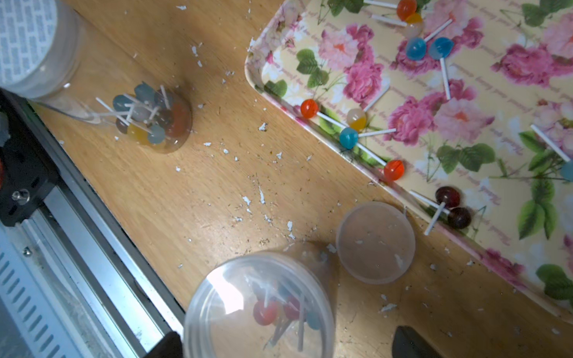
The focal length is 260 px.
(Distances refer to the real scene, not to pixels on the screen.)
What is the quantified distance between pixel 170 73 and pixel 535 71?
29.6cm

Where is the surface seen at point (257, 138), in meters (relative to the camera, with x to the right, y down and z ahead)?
(-0.025, -0.032, 0.226)

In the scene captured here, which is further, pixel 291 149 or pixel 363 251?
pixel 291 149

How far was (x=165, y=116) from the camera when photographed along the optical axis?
8.53 inches

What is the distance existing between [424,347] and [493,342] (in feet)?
0.454

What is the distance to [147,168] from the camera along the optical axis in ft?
0.799

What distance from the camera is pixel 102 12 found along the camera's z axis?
0.936 feet

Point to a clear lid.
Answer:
[375,242]

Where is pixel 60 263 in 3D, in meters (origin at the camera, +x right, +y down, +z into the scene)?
(-0.217, 0.076, 0.243)

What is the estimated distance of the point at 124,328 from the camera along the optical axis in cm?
21.7

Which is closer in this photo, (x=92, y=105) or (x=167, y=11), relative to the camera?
(x=92, y=105)

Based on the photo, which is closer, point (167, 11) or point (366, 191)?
point (366, 191)

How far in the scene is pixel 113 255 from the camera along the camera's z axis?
0.776 feet

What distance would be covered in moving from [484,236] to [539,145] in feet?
0.224

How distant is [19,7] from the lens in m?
0.132

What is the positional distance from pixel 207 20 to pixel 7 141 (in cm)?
23.5

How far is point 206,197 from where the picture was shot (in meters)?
0.227

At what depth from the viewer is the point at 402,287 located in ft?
0.604
